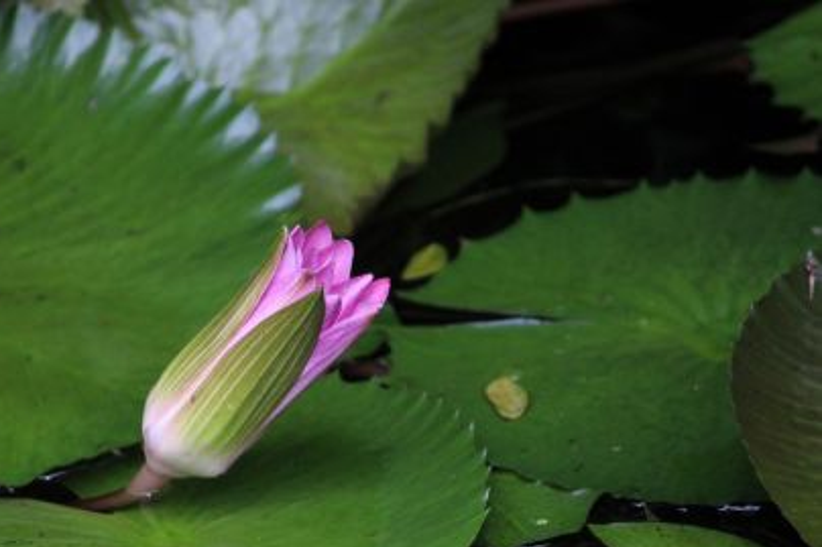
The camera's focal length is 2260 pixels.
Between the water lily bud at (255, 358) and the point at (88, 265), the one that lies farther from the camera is the point at (88, 265).
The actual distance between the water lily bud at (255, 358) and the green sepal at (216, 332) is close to 0.7 in.
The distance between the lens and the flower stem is 26.8 in.
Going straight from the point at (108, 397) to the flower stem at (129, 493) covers 1.7 in.
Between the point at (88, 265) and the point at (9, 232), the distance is 1.2 in.
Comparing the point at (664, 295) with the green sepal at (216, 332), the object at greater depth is the point at (664, 295).
